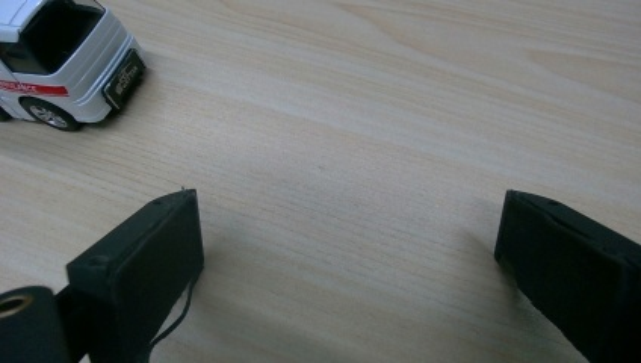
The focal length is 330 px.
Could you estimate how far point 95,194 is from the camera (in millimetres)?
109

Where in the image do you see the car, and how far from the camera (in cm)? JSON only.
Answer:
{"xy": [65, 65], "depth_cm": 9.9}

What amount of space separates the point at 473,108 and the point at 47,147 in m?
0.160

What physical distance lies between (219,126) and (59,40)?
0.174 feet

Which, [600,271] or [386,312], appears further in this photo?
[386,312]

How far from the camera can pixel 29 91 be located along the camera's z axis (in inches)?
4.10

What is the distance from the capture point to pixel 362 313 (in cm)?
9.3

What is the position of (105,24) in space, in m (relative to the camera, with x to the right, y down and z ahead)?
(-0.071, -0.052, 0.108)

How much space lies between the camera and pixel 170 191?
0.110 m

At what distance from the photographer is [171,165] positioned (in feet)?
0.376

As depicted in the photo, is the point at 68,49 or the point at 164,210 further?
the point at 68,49

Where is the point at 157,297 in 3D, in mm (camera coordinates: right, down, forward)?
(-31, 22, 63)

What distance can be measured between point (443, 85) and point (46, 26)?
136mm

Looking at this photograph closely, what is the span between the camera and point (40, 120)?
0.116 m

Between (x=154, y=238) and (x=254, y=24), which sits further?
(x=254, y=24)

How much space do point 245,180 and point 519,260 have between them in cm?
8.4

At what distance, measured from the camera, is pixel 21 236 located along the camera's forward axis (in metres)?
0.102

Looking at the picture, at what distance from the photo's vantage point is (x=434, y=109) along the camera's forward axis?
12.8 centimetres
